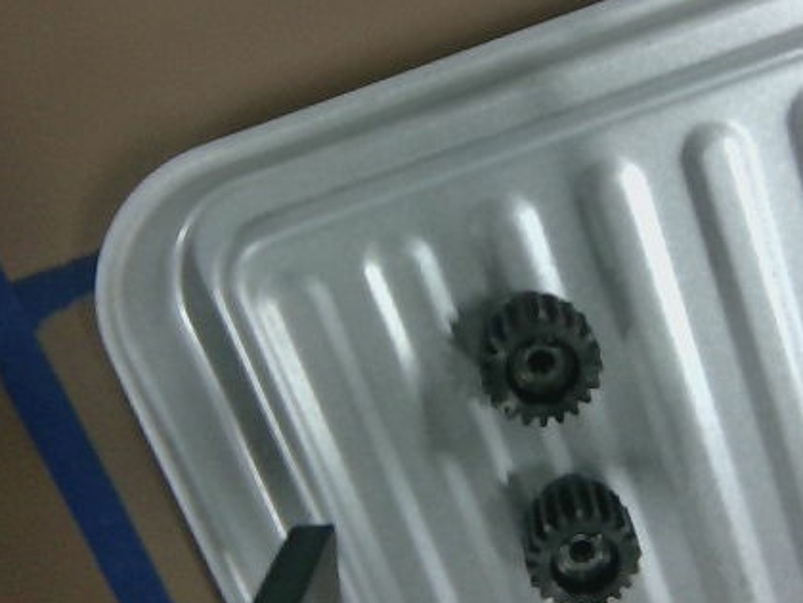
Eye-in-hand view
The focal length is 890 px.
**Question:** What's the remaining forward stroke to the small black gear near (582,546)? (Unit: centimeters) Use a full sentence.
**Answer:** Looking down the gripper's axis, the fingertips are behind the small black gear near (582,546) by 0.8 centimeters.

